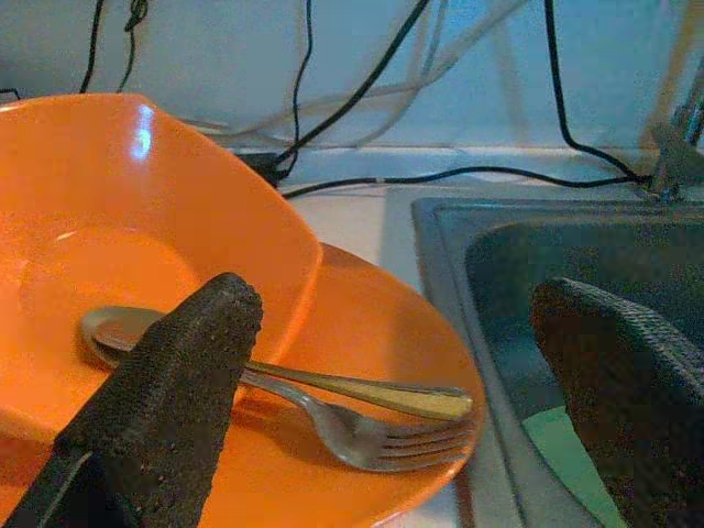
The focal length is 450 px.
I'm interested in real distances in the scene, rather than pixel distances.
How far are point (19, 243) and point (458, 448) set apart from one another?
23.0cm

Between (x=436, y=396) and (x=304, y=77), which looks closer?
(x=436, y=396)

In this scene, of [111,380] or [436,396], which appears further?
[436,396]

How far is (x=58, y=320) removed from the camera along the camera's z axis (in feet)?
0.725

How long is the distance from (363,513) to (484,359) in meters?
0.127

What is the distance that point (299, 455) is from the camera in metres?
0.182

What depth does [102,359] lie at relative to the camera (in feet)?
0.706

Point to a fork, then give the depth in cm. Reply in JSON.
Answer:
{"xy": [352, 435], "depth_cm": 18.6}

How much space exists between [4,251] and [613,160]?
0.515 meters

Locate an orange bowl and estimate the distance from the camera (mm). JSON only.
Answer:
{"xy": [132, 254], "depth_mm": 265}

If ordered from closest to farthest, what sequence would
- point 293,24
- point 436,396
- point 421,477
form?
point 421,477
point 436,396
point 293,24

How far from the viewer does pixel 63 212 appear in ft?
0.800

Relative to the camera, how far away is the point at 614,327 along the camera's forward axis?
7.3 centimetres

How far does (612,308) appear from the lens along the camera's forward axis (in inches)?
2.98

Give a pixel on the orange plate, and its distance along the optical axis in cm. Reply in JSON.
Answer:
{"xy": [374, 363], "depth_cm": 23.3}

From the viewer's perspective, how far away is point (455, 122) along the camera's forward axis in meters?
0.473

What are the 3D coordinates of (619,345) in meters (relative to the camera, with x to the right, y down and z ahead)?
(0.043, 0.013, 0.071)

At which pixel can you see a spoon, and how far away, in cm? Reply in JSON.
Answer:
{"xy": [363, 387], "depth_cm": 19.7}

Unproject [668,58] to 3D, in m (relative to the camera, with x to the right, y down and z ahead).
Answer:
(0.298, -0.193, 0.420)

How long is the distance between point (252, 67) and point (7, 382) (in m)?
0.366

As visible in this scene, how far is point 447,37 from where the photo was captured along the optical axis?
0.419m
